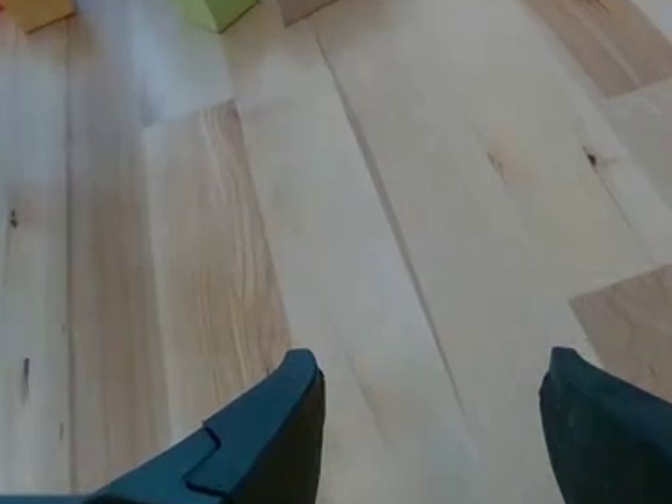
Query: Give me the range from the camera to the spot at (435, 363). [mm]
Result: around 178 mm
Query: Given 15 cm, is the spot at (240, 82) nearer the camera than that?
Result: no
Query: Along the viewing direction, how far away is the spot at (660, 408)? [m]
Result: around 0.076 m
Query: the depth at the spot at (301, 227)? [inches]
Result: around 8.6 in
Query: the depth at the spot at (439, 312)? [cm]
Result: around 18.7 cm
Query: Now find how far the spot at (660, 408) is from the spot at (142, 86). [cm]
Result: around 27.1 cm
